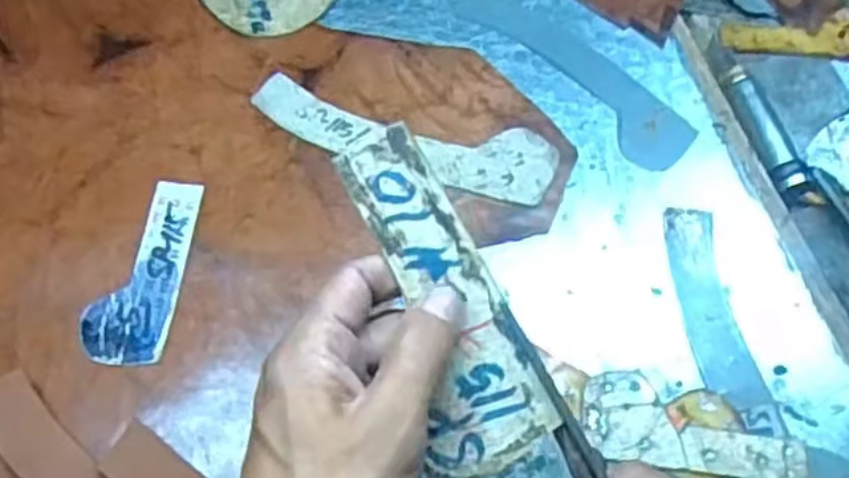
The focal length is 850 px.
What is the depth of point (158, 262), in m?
0.527
